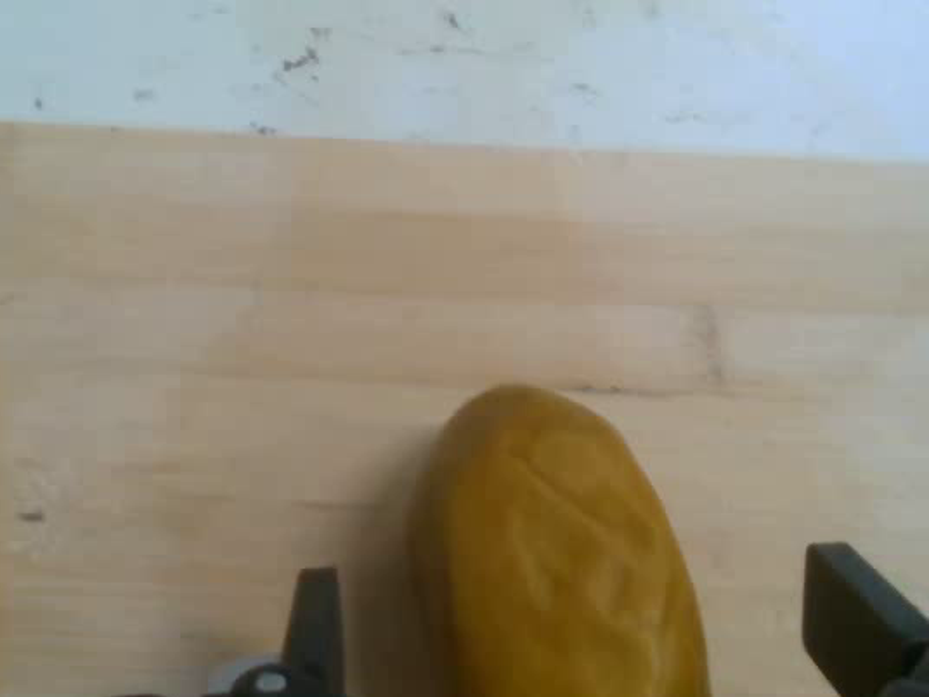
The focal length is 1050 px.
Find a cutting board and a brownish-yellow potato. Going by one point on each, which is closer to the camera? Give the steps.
Cutting board: at (163, 363), depth ≈ 26.3 cm
Brownish-yellow potato: at (557, 590), depth ≈ 18.8 cm
Compare the depths: 18.8 < 26.3
Closer to the camera: brownish-yellow potato
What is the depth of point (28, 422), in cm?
25.6
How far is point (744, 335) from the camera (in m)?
0.272
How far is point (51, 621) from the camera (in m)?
0.239
